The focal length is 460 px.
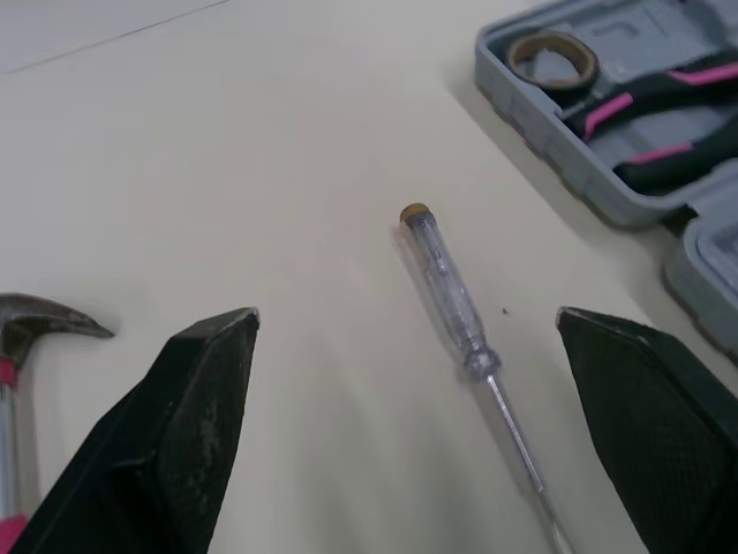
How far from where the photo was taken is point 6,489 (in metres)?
0.140

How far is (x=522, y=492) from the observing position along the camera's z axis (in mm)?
139

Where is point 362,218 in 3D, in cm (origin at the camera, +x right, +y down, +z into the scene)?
(-0.4, -2.3, 18.4)

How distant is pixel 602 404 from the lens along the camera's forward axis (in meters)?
0.083

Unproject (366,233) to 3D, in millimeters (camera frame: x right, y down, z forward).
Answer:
(-2, -17, 181)

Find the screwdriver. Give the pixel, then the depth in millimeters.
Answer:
(456, 294), 168 millimeters

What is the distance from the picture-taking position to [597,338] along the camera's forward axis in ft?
0.277

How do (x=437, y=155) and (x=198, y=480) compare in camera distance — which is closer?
(x=198, y=480)

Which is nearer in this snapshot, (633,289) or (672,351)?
(672,351)

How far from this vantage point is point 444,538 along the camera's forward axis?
134mm

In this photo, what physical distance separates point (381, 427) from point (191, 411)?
0.093m

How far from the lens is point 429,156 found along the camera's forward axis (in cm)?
19.6

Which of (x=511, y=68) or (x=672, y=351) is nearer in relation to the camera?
(x=672, y=351)

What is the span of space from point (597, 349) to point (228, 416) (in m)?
0.069

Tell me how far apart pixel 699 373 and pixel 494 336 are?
96mm

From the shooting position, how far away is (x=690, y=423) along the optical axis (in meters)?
0.061

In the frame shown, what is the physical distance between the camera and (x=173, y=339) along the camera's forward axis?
0.074 m

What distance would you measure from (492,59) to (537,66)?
0.025 m
